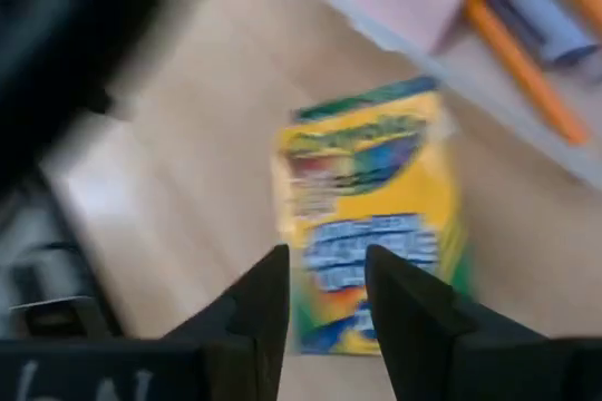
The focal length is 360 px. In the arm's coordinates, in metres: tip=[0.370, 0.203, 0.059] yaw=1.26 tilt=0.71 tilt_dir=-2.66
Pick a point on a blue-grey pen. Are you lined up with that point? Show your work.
Blue-grey pen: at (547, 27)
Where the gripper would land if lowered straight down: (399, 255)
Offset right in the picture: about 0.062 m
Offset up in the picture: about 0.088 m
Picture right, in the arm's axes = (cos(yaw), sin(yaw)) = (cos(1.26), sin(1.26)) = (0.306, 0.952)
Picture up, in the arm's axes = (-sin(yaw), cos(yaw)) = (-0.952, 0.306)
Move = offset right * picture right + offset up * picture up = 0.062 * (0.306, 0.952) + 0.088 * (-0.952, 0.306) = (-0.065, 0.086) m
Goal = tip + move = (0.370, 0.203) + (-0.065, 0.086) = (0.305, 0.289) m
Distance to move = sqrt((-0.065)^2 + 0.086^2) = 0.108 m
Lined up (within 0.02 m)? 0.108 >= 0.02, so no
